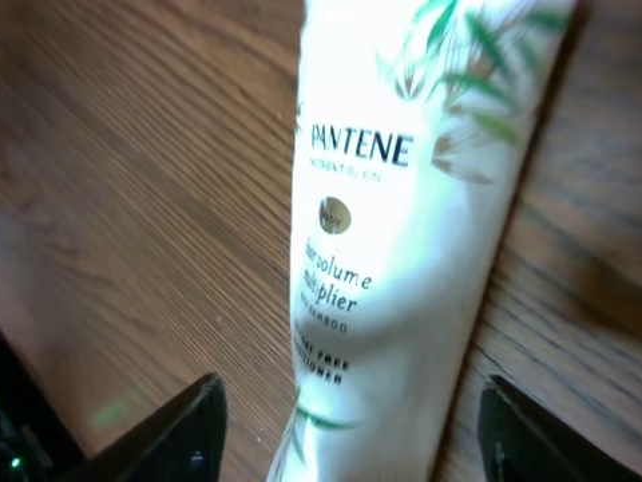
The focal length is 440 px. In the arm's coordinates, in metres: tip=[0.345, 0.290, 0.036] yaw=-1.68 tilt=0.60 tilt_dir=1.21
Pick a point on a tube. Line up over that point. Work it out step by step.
Tube: pixel (424, 68)
Where the gripper would land: (378, 371)
Error right in the picture ≈ 0.008 m
Error up in the picture ≈ 0.067 m
Picture right, in the arm's axes = (cos(yaw), sin(yaw)) = (cos(-1.68), sin(-1.68)) = (-0.109, -0.994)
Picture up, in the arm's axes = (-sin(yaw), cos(yaw)) = (0.994, -0.109)
Move = error right × picture right + error up × picture up = 0.008 × (-0.109, -0.994) + 0.067 × (0.994, -0.109) = (0.066, -0.015) m
New position = tip + move = (0.345, 0.290) + (0.066, -0.015) = (0.411, 0.275) m
Length of the move = √(0.066² + (-0.015)²) = 0.068 m
Lined up to begin with (within 0.02 m)? 0.068 ≥ 0.02, so no
